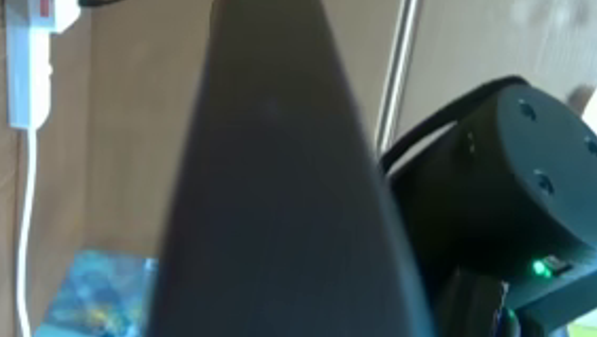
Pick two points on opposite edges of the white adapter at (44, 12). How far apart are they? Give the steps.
Real size ≈ 6.3 cm
Edges: (6, 14), (78, 11)
Size in pixels = √((78 - 6)² + (14 - 11)²) = 72 px
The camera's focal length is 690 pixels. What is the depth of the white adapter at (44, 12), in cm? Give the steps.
Distance from the camera = focal length × real size / size in pixels = 690 × 6.3 / 72 = 60.4 cm
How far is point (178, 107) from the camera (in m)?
1.01
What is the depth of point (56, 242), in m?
0.90
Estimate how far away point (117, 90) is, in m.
1.01
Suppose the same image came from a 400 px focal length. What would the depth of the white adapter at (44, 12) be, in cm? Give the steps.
Distance from the camera = focal length × real size / size in pixels = 400 × 6.3 / 72 = 35.0 cm
